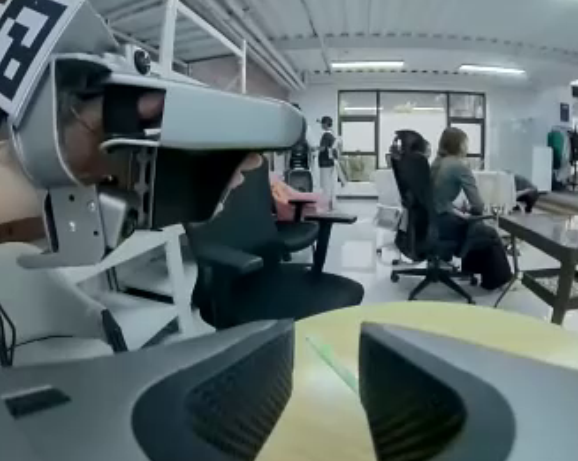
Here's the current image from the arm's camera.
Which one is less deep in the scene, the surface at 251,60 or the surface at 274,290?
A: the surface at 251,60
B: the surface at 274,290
B: the surface at 274,290
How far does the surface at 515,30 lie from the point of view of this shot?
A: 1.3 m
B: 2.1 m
B: 2.1 m
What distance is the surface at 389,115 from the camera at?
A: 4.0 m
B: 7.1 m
A: 4.0 m
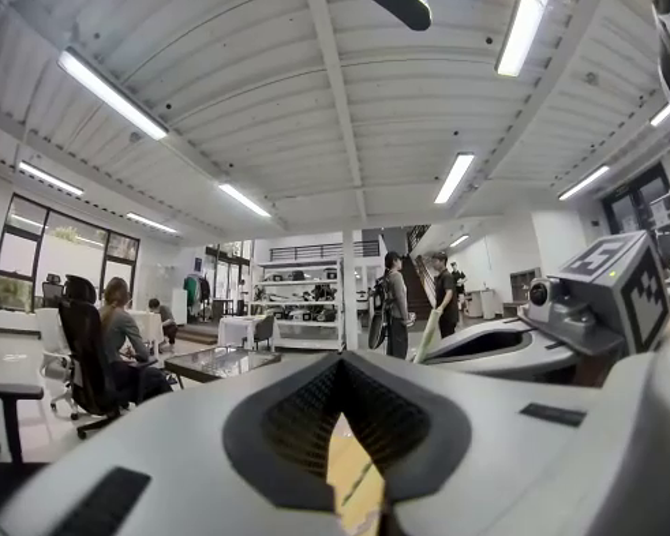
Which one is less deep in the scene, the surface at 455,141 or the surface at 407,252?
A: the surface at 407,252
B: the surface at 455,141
B: the surface at 455,141
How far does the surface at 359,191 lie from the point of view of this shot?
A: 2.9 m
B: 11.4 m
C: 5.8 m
A: 2.9 m
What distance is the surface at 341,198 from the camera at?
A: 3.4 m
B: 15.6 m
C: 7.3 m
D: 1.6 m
A: 3.4 m
